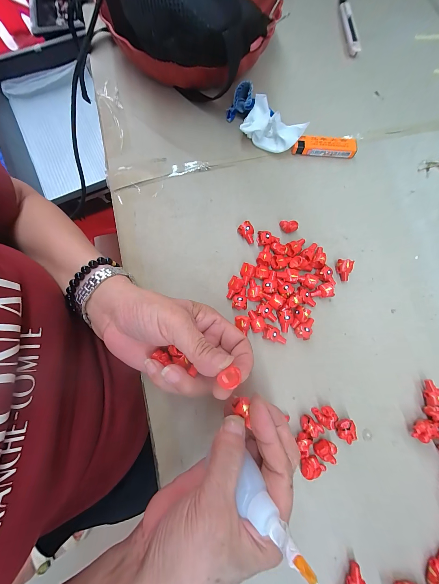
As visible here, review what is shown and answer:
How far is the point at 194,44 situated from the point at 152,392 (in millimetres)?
371

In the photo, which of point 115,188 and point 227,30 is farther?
point 115,188

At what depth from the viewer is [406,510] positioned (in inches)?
8.35

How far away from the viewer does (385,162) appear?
0.300 m

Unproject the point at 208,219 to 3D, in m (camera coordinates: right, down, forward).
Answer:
(-0.013, -0.089, 0.273)

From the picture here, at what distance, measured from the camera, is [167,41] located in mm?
236

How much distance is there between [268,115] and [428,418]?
38.5 cm

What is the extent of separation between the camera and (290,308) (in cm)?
24.4

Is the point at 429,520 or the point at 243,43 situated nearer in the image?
the point at 429,520

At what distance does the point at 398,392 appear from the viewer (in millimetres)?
241

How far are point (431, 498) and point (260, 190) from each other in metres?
0.372

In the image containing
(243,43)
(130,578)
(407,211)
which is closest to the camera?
(130,578)

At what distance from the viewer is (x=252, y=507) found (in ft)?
0.443

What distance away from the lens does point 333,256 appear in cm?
26.6

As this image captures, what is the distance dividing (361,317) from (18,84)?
913 mm

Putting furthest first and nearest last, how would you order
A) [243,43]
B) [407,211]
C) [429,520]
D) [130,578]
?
[407,211]
[243,43]
[429,520]
[130,578]

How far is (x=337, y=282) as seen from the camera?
0.262 m

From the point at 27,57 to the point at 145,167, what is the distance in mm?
610

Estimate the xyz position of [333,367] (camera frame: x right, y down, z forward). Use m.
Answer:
(0.124, 0.083, 0.244)

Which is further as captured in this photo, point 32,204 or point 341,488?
point 32,204

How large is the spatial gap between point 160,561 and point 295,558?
0.077 m

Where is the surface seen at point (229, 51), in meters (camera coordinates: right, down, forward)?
(0.011, -0.268, 0.249)

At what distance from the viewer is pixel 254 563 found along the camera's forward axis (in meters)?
0.128
